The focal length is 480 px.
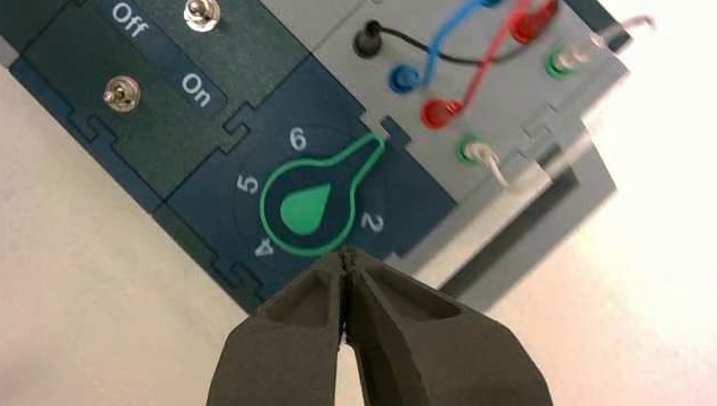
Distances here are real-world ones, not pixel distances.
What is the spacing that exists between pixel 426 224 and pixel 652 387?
223mm

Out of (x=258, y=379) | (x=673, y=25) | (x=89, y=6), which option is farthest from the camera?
(x=673, y=25)

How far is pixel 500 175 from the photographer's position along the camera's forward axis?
226mm

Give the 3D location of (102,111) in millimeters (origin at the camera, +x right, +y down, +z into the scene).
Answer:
(-122, -44, 215)

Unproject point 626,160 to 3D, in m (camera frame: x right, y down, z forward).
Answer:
(0.168, -0.027, 0.319)

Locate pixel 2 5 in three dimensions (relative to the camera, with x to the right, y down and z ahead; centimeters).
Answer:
(-16.8, -9.4, 20.7)

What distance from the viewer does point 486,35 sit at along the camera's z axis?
8.69 inches

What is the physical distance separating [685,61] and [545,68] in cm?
15.1

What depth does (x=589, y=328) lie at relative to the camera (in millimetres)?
332

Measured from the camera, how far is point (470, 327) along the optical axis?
0.289 feet

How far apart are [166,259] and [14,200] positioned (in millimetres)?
111

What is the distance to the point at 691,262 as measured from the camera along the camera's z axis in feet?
1.08

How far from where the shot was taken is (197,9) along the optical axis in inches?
8.33

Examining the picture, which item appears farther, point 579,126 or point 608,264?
point 608,264

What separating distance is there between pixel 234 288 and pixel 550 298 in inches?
8.29

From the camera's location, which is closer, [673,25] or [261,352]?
[261,352]

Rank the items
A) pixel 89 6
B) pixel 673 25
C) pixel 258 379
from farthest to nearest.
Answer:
pixel 673 25
pixel 89 6
pixel 258 379

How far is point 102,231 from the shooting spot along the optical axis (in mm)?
307

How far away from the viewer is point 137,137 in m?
0.22

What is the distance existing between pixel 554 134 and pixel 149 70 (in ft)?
0.62

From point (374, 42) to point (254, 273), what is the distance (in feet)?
0.40

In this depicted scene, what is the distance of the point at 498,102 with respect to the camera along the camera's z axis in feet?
0.74

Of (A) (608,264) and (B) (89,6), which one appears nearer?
(B) (89,6)
